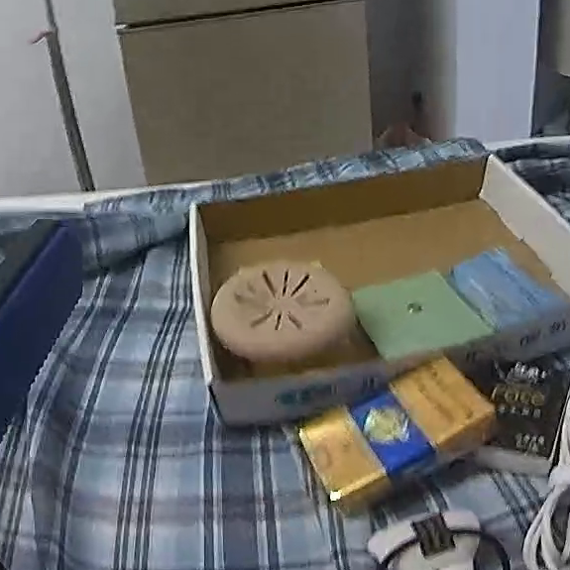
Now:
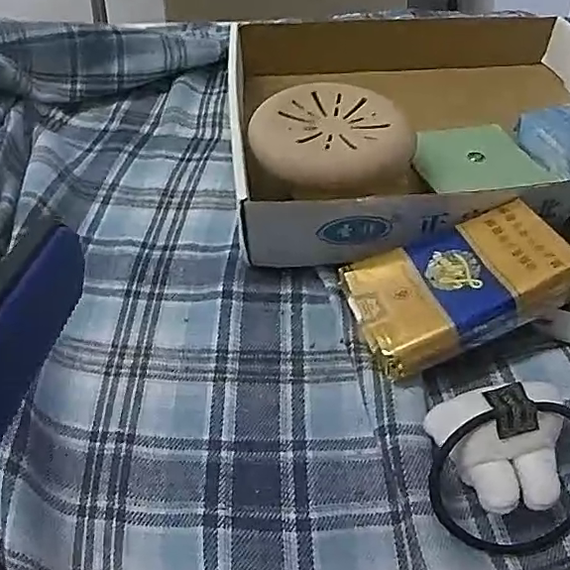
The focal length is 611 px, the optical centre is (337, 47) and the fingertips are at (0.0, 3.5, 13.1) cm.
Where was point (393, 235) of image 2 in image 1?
[338, 394]
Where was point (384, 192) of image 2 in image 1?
[326, 365]
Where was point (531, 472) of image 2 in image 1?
out of view
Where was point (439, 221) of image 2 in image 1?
[375, 381]
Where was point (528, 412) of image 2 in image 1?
[446, 536]
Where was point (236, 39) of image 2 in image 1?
[196, 221]
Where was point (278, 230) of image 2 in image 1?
[243, 397]
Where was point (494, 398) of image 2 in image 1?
[419, 526]
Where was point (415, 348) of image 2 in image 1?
[355, 491]
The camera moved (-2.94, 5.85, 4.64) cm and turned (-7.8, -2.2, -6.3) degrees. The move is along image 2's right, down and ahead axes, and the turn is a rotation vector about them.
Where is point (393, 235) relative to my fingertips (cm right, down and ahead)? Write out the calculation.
Same point in image 1: (338, 394)
Lens distortion: too large to triangulate
Depth by eye ≈ 25.3 cm
Right of the camera ≈ 2.4 cm
Down from the camera ≈ 8.1 cm
From the fingertips = (right, down, depth) − fingertips = (2.4, 8.1, 25.3) − (0.0, 3.5, 13.1) = (2.4, 4.6, 12.2) cm
Is that point where the fingertips would close? no
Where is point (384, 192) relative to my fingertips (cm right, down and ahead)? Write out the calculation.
Same point in image 1: (326, 365)
Lens distortion: too large to triangulate
Depth by eye ≈ 26.8 cm
Right of the camera = (x − centre x) × depth / focal length = (384 − 337) × 26.8 / 611 = 2.1 cm
Down from the camera = (y − centre y) × depth / focal length = (192 − 47) × 26.8 / 611 = 6.4 cm
From the fingertips = (right, down, depth) − fingertips = (2.1, 6.4, 26.8) − (0.0, 3.5, 13.1) = (2.1, 2.9, 13.7) cm
Is that point where the fingertips would close? no
